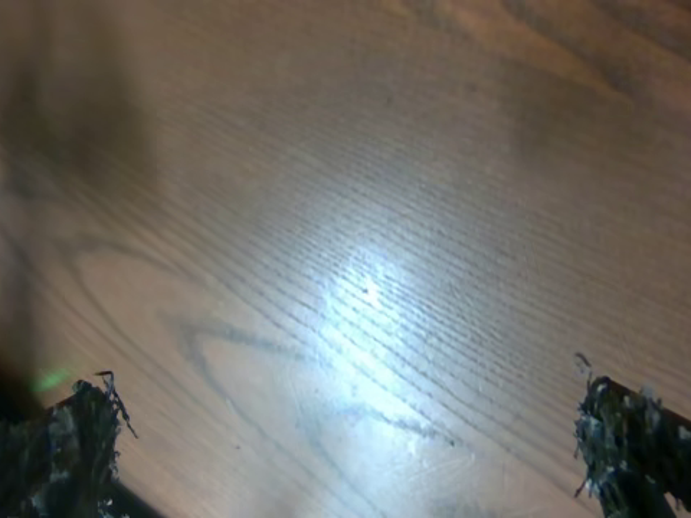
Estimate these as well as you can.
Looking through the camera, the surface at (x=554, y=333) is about 22 cm away.
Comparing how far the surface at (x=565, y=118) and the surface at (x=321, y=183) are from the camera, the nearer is the surface at (x=565, y=118).
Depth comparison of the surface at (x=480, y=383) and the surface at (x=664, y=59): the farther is the surface at (x=480, y=383).
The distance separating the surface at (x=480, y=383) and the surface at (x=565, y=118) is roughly 13 cm.
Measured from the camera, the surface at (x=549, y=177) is 20 cm away.
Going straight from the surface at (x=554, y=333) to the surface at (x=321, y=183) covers 13 cm.
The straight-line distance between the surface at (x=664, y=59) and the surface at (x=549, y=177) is 6 cm.
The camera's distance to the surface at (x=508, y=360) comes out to 23 cm.
